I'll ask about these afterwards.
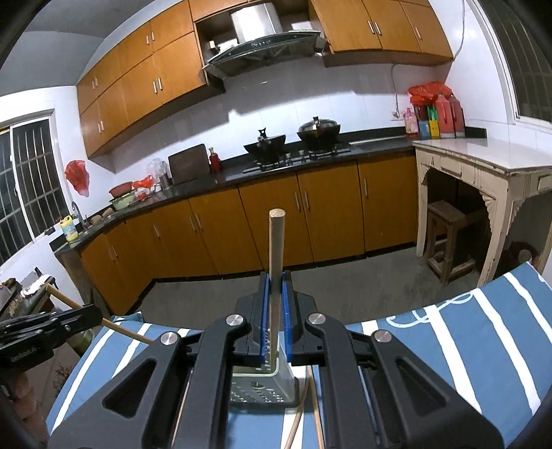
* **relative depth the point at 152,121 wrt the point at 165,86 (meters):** 0.36
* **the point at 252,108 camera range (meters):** 1.60
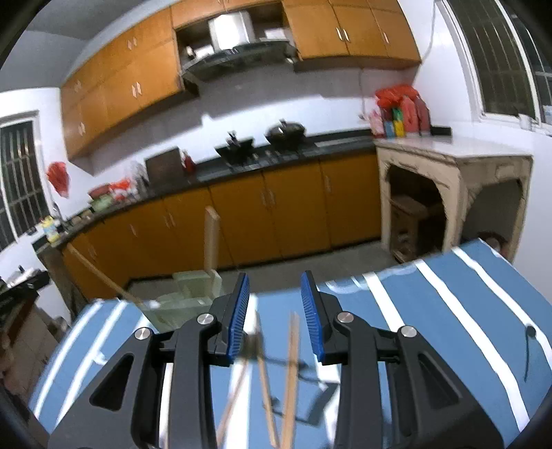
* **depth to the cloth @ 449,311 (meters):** 0.26
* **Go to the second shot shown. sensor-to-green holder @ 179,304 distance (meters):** 0.24
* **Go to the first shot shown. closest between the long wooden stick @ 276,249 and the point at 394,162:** long wooden stick @ 276,249
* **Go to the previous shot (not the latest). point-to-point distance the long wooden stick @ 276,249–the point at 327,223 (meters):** 1.29
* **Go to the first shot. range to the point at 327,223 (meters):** 1.35
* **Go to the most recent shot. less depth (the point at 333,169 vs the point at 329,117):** point at 333,169
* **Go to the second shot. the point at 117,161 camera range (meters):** 1.79
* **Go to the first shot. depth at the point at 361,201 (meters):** 1.26
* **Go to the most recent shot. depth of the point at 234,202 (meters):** 1.41
